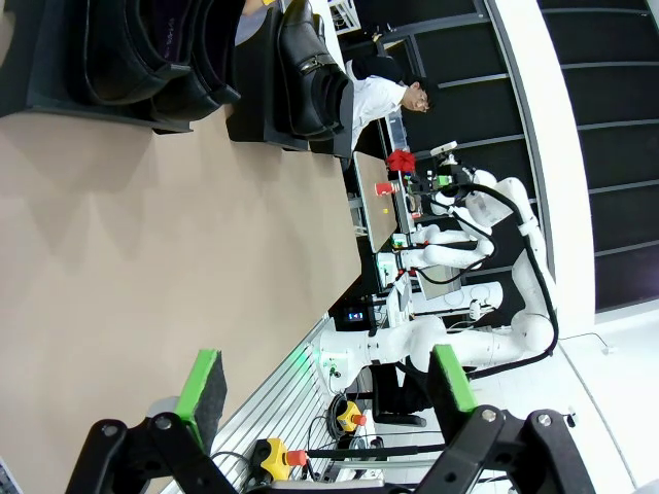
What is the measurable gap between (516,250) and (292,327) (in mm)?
4375

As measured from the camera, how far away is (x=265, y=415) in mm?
803

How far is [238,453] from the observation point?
0.671m

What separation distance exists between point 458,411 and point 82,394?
1.030 feet

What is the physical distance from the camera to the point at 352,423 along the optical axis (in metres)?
1.150

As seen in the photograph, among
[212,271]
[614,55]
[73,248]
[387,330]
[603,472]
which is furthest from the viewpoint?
[614,55]

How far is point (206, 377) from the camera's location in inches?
4.89

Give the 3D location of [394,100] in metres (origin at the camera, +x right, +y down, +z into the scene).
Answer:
(0.455, -1.052, 2.412)

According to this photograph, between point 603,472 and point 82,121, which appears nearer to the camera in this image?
point 82,121

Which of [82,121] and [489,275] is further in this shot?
[489,275]

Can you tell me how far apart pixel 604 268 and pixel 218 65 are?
5.093 m

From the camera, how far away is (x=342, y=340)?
115.2 centimetres

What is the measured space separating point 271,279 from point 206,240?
18.7 cm

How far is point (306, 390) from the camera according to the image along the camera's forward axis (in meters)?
1.027

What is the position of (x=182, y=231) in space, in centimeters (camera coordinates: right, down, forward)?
(-18.5, -2.7, 44.9)

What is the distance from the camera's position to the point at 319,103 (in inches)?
23.63

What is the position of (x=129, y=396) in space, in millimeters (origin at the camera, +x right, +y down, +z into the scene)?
(-200, 144, 318)

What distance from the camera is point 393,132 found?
4.447m

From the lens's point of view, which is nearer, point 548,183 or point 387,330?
point 387,330

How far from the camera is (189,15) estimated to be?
0.248 metres

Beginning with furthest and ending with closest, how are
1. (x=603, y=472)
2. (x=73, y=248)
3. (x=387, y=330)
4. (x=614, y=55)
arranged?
(x=614, y=55), (x=603, y=472), (x=387, y=330), (x=73, y=248)

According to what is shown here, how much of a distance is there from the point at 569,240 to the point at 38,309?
4806mm

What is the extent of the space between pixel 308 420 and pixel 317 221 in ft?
1.854
